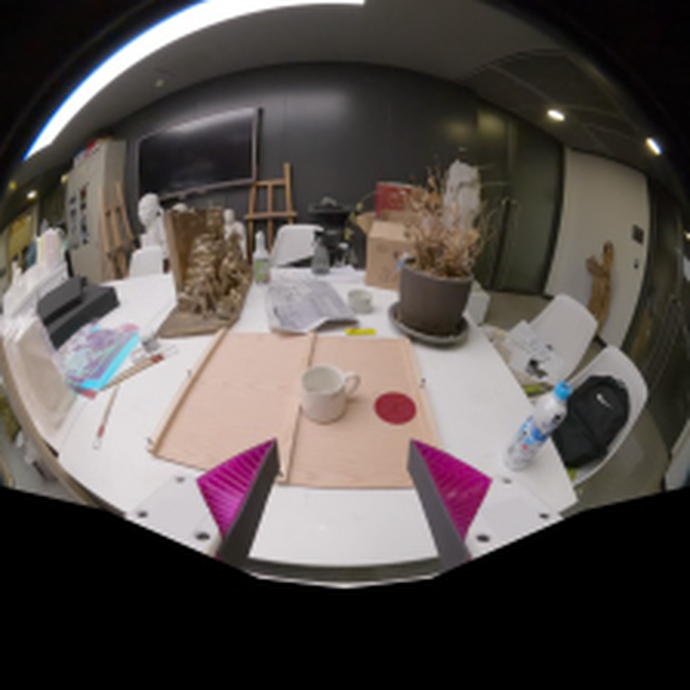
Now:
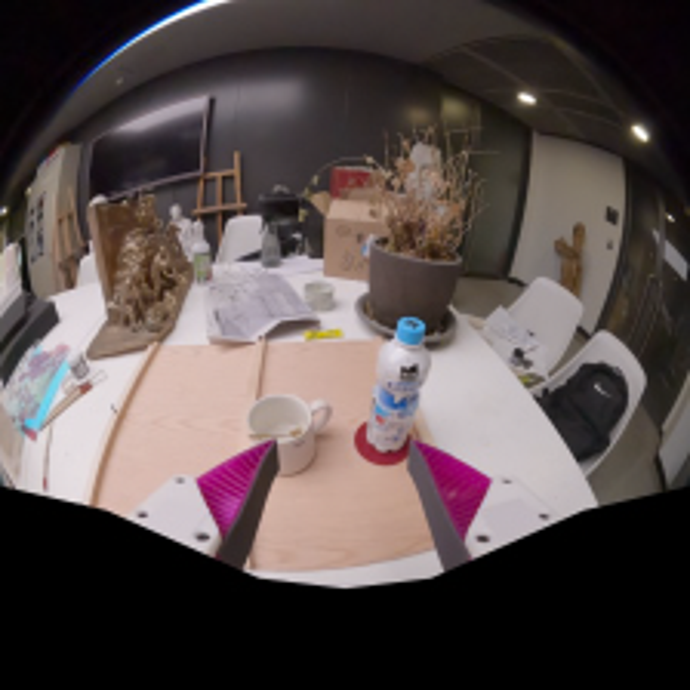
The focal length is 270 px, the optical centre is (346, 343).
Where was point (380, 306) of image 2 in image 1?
[406, 312]
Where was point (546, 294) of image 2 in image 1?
[565, 310]
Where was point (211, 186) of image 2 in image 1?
[262, 193]
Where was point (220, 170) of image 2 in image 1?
[271, 180]
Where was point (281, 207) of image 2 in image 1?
[329, 218]
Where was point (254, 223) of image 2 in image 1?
[304, 232]
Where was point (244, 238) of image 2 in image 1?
[295, 245]
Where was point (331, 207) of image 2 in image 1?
[373, 228]
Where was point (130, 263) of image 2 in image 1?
[201, 263]
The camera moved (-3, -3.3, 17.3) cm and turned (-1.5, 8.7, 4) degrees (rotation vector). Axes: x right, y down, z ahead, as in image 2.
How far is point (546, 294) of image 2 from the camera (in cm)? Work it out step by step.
In image 1: (565, 310)
Lens distortion: too large to triangulate
Depth by eye ≈ 111.5 cm
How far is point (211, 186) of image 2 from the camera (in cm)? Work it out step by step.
In image 1: (262, 193)
Lens distortion: too large to triangulate
Depth by eye ≈ 192.4 cm
